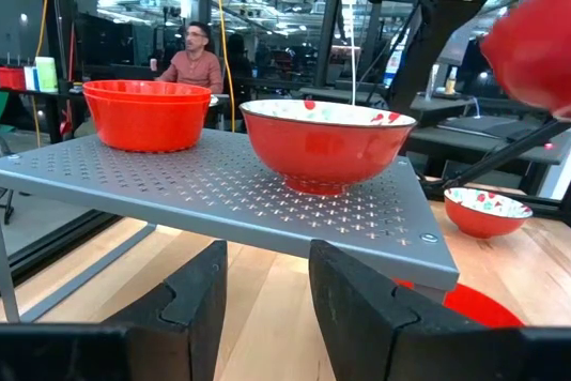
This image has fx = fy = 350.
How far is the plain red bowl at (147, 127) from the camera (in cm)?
32.7
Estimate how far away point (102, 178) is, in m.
0.255
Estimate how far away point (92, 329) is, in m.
0.035
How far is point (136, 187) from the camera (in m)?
0.240
